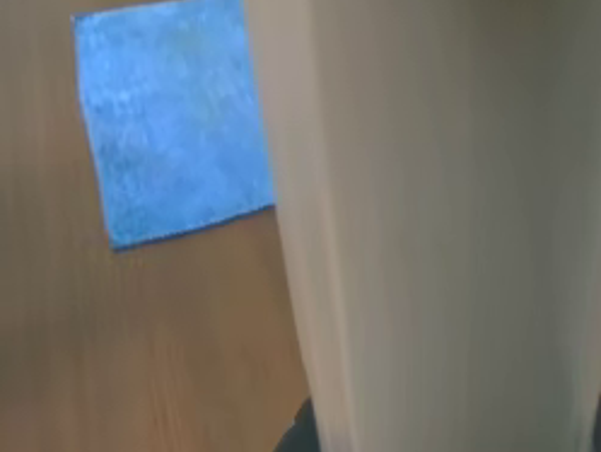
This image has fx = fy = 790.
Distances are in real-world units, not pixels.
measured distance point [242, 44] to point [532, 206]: 0.562 m.
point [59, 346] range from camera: 0.380 m.
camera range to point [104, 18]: 0.646 m.
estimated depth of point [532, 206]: 0.050 m.
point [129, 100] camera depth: 0.542 m.
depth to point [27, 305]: 0.404 m.
